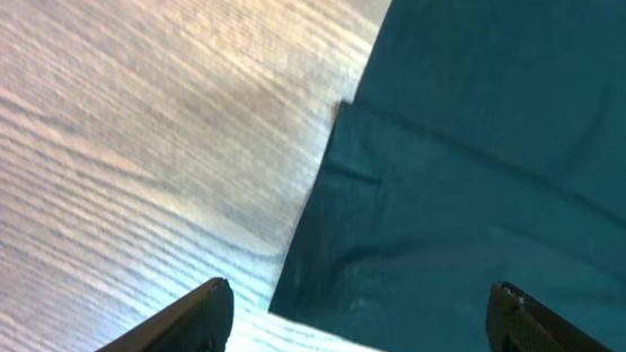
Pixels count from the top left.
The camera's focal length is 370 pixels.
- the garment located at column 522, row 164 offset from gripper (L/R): 4.6 inches right.
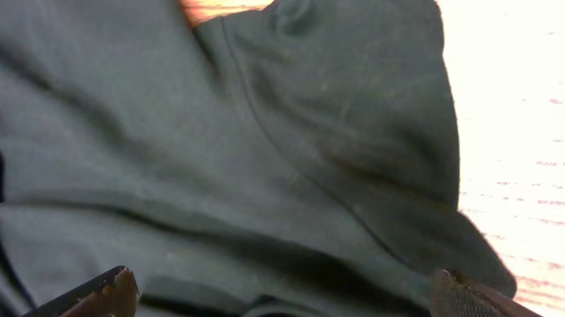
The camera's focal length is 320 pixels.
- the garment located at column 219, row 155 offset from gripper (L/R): 1.5 inches left.
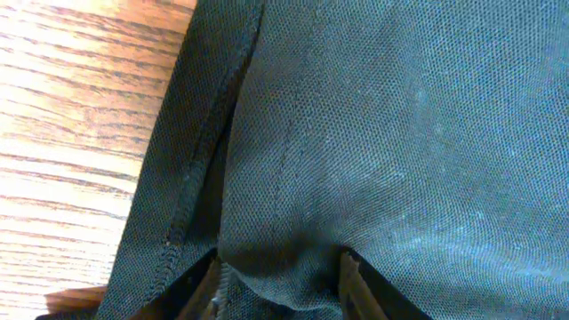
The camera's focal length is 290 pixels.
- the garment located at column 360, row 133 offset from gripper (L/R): 0.9 inches right.
